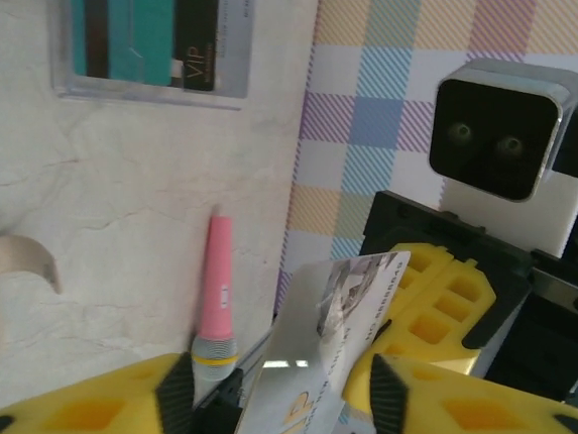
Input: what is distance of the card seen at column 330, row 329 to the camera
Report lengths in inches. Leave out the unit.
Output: 3.7
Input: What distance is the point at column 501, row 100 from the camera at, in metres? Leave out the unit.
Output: 0.136
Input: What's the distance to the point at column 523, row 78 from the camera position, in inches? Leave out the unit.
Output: 5.3
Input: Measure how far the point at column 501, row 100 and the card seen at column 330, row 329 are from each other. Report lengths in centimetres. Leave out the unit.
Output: 10.0
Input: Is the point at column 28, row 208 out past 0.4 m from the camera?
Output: No
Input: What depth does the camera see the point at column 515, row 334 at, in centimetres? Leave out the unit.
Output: 16.1
